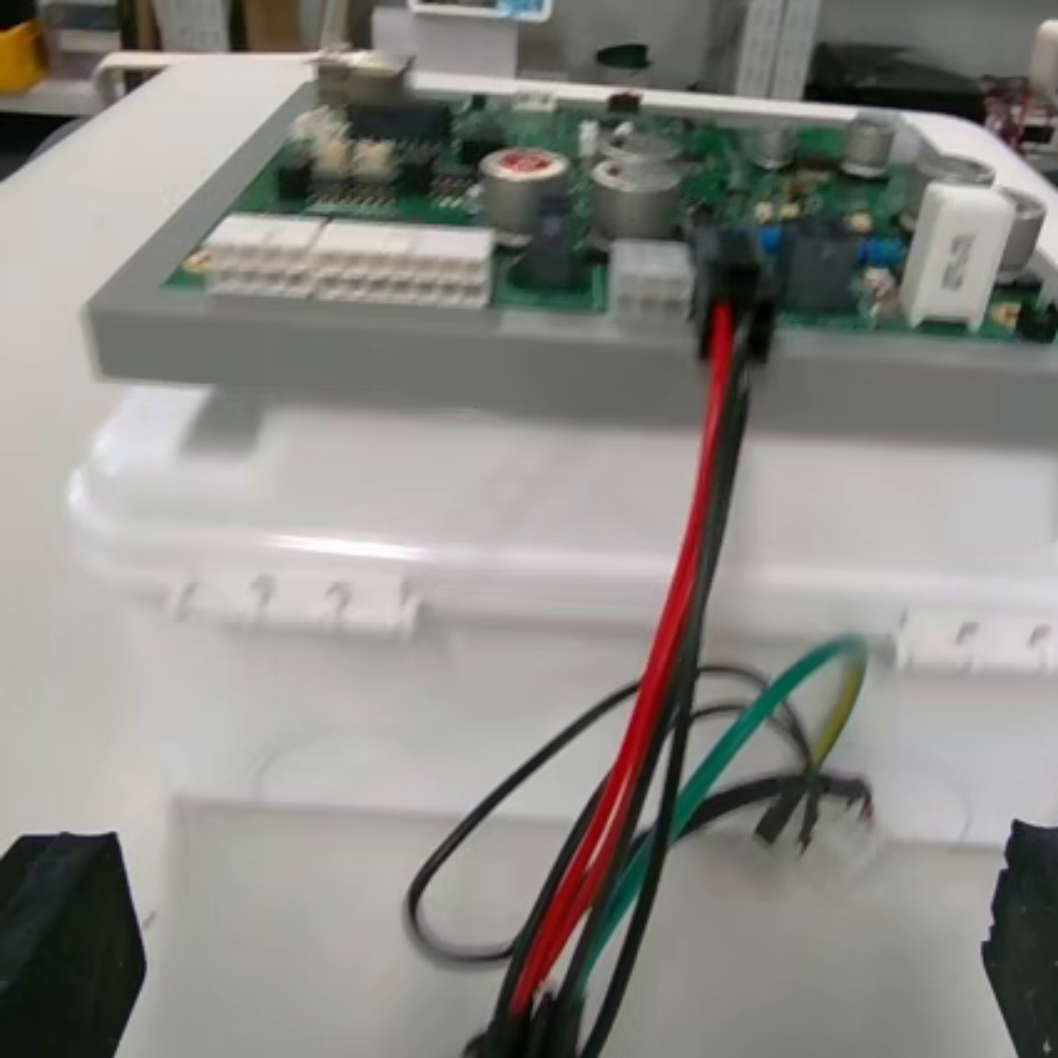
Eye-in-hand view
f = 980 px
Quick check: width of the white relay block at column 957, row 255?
1.5cm
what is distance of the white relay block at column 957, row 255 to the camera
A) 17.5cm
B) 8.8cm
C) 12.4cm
A
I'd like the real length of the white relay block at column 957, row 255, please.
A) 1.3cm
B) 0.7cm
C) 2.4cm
C
